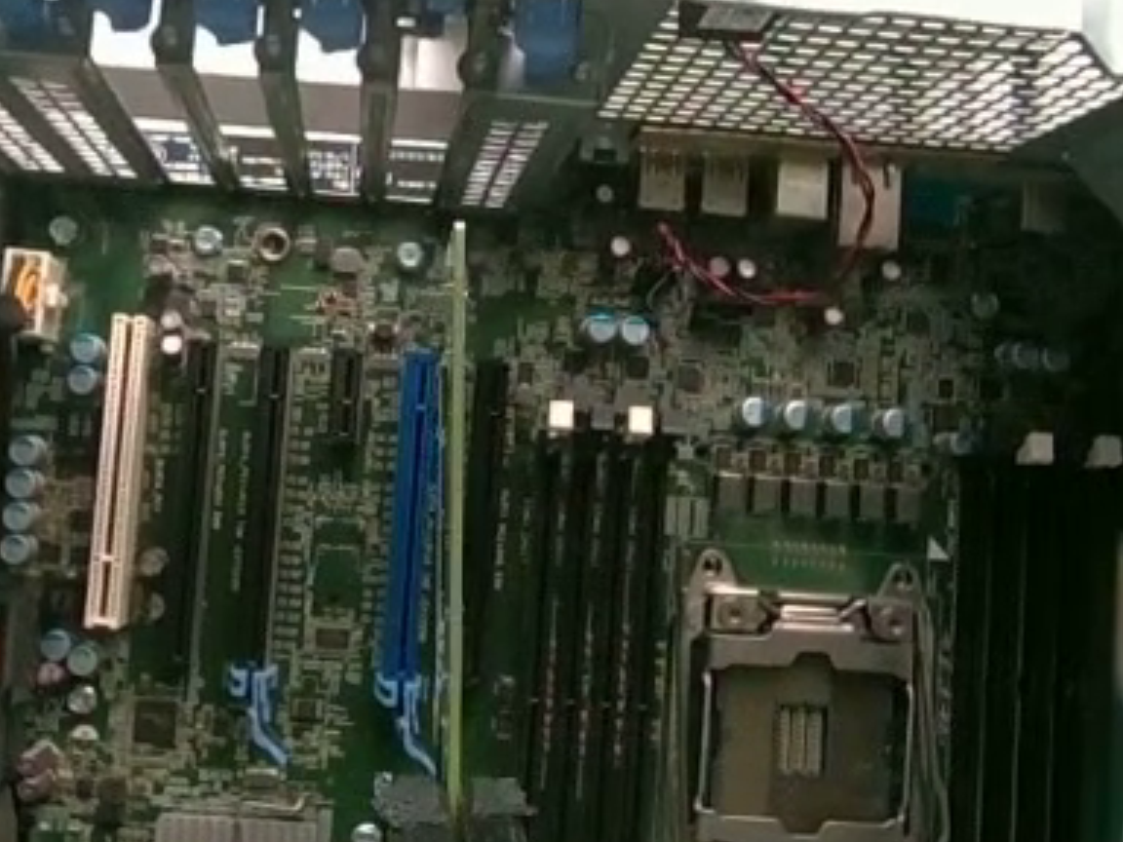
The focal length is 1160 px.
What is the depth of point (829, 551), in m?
0.333
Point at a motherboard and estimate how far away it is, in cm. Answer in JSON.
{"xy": [545, 516], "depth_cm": 33.0}
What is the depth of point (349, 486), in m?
0.331
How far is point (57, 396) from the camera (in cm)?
32.9
